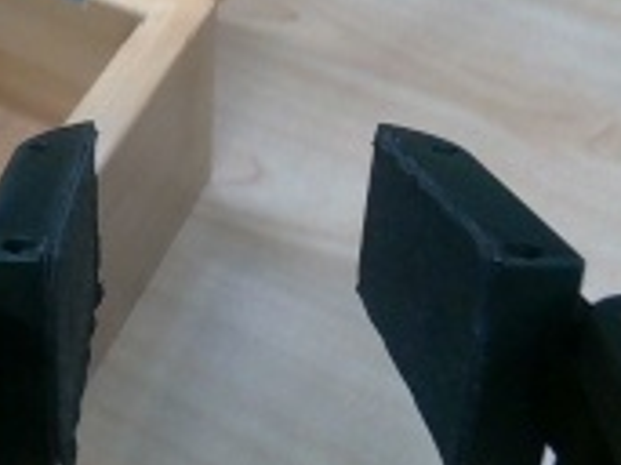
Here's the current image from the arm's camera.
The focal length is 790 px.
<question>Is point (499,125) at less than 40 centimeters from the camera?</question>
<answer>Yep</answer>
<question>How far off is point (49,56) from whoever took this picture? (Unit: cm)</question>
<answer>Estimated at 19.3 centimeters.</answer>
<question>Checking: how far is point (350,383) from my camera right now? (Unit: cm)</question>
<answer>Its depth is about 21.1 centimeters.</answer>
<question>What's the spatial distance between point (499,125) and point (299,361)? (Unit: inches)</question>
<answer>Somewhere around 4.0 inches.</answer>
